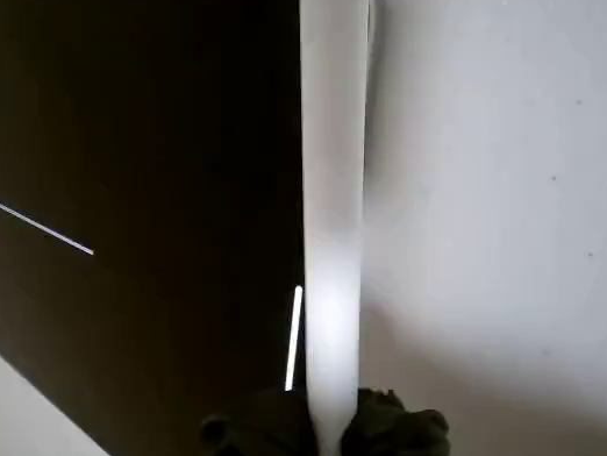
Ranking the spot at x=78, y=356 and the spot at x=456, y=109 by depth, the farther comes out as the spot at x=78, y=356.
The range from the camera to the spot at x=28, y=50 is 14.3 cm.
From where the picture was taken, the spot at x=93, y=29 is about 12.0 cm away.
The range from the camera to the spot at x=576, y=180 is 8.7 cm.
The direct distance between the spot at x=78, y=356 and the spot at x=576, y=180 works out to 19.7 cm.
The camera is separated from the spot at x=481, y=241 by 9.8 cm.
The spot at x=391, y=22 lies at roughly 9.7 cm from the camera.
